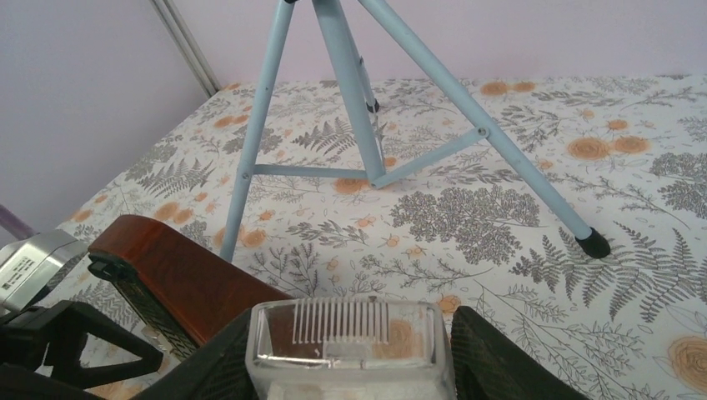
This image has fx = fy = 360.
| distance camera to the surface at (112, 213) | 0.571 m |
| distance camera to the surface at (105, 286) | 0.455 m |
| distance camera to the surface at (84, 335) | 0.274 m |
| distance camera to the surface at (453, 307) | 0.315 m |
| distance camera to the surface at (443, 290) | 0.328 m |
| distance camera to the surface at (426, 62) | 0.260 m |
